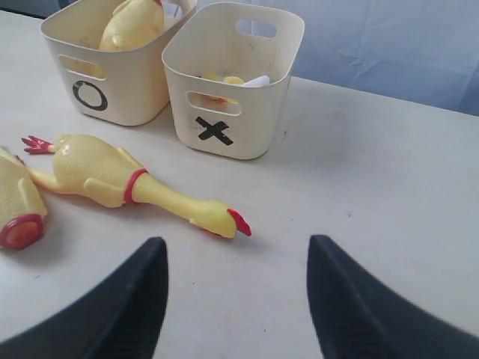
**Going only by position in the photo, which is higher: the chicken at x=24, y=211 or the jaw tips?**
The chicken at x=24, y=211 is higher in the photo.

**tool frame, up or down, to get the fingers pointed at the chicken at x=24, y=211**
Shift down.

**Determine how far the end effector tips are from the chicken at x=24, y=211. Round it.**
Estimated at 39 centimeters.

